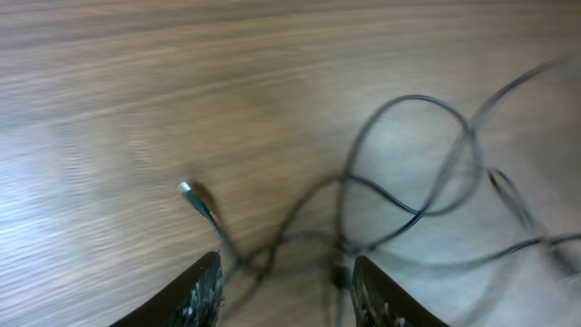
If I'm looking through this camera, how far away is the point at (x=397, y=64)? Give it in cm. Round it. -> 27 cm
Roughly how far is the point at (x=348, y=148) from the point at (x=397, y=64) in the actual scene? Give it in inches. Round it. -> 4 in
